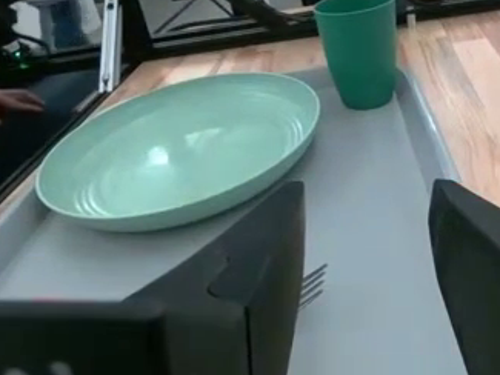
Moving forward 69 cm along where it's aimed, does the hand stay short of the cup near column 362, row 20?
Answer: no
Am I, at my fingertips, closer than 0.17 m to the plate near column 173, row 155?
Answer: no
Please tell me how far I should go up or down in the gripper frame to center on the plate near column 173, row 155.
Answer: down by 14.4 cm
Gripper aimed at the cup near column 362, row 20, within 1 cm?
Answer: no
